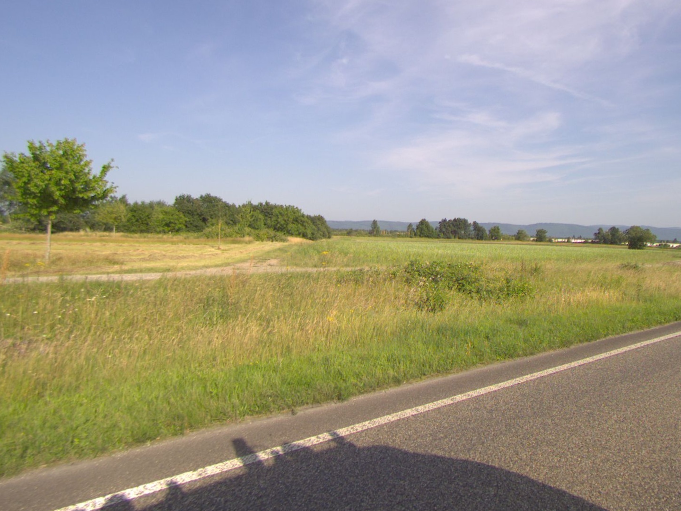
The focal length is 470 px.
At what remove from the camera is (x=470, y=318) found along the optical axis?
383 inches

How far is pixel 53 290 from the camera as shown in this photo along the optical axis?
29.6 feet

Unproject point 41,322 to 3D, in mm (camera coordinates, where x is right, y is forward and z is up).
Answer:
(-4807, 7743, -1045)

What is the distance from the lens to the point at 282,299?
420 inches

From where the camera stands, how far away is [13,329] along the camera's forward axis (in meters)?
7.43

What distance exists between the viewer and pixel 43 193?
56.4 ft

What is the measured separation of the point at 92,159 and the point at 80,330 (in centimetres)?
1166

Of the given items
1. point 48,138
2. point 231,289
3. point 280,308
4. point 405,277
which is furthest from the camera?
point 48,138

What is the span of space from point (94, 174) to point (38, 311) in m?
11.7

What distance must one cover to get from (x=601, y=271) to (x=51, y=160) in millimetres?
23723

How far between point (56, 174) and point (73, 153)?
100cm

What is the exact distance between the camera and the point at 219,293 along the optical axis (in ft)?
33.8

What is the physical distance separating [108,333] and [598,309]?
10.8 metres

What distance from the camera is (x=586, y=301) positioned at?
12897mm

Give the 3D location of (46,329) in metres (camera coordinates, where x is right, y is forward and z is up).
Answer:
(-4.67, 7.67, -1.13)

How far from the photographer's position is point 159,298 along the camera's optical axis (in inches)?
331

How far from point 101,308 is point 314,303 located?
178 inches

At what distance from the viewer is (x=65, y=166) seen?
16.6m

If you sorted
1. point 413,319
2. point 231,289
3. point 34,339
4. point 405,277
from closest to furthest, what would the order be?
point 34,339 → point 413,319 → point 231,289 → point 405,277

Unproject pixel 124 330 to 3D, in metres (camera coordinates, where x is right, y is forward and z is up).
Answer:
(-3.35, 7.42, -1.12)

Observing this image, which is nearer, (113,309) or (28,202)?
(113,309)

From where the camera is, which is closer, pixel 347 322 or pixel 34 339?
pixel 34 339

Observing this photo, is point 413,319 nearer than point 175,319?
No
